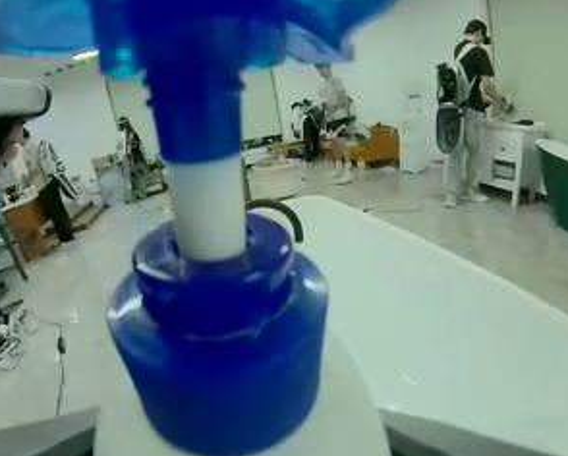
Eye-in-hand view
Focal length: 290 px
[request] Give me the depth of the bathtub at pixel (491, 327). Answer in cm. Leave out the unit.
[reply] 67.5
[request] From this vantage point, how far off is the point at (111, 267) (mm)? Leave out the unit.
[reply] 2361
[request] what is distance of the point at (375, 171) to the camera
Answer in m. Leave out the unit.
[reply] 4.395
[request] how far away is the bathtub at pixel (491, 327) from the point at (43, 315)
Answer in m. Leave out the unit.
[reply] 2.611
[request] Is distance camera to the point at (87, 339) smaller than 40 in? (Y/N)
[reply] N
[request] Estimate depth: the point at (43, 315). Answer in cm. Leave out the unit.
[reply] 170.3
